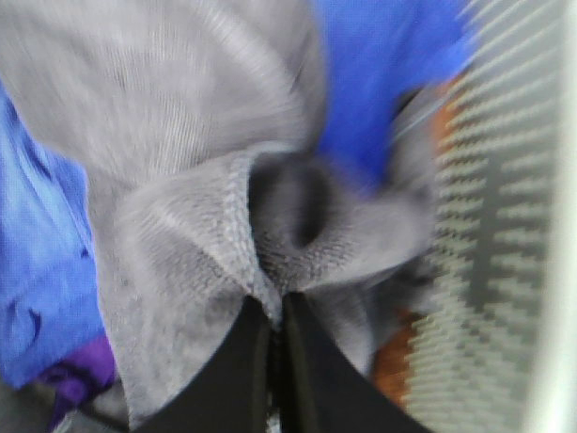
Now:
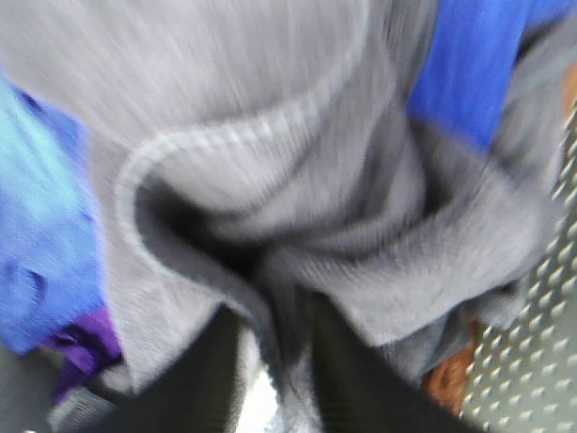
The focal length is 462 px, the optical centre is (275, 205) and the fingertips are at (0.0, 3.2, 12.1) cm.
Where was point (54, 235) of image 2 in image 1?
[52, 276]
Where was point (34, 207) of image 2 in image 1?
[36, 253]
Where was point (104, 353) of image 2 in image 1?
[93, 383]
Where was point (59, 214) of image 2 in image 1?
[58, 257]
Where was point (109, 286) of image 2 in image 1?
[103, 307]
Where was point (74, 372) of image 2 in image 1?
[66, 402]
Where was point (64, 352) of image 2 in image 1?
[55, 387]
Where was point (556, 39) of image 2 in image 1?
[426, 95]
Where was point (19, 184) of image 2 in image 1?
[25, 233]
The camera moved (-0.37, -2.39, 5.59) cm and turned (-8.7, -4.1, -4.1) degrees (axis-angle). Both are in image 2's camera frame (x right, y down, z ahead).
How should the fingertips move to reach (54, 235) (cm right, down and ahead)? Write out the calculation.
Same point in image 1: (52, 276)
Lens distortion: small
Without the rotation = (52, 276) rotated by (8.7, 4.1, 4.1) degrees = (91, 190)
Parallax in y = 190 − 235 = -45 px
Pixels from centre = 190 − 205 = -15 px
Depth = (focal length × move down − pixels from centre × move ahead) ÷ parallax = (462 × (-2.39) − (-15) × 5.59) ÷ (-45) = (-1104.18 − (-83.85)) ÷ (-45) = -1020.33 ÷ (-45) = 22.7 cm
Right of the camera ≈ -10.7 cm
Down from the camera ≈ 1.5 cm
From the fingertips = (right, down, depth) − fingertips = (-10.7, 1.5, 22.7) − (0.0, 3.2, 12.1) = (-10.7, -1.7, 10.6) cm
Is that point where the fingertips would close? no
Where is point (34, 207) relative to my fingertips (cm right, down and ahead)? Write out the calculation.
Same point in image 1: (36, 253)
Lens distortion: small
Without the rotation = (36, 253) rotated by (8.7, 4.1, 4.1) degrees = (77, 167)
Parallax in x = 77 − 34 = 43 px
Pixels from centre = 77 − 275 = -198 px
Depth = (focal length × move right − pixels from centre × move ahead) ÷ parallax = (462 × (-0.37) − (-198) × 5.59) ÷ 43 = (-170.94 − (-1106.82)) ÷ 43 = 935.88 ÷ 43 = 21.8 cm
Right of the camera ≈ -11.2 cm
Down from the camera ≈ 0.1 cm
From the fingertips = (right, down, depth) − fingertips = (-11.2, 0.1, 21.8) − (0.0, 3.2, 12.1) = (-11.2, -3.1, 9.7) cm
Is that point where the fingertips would close? no
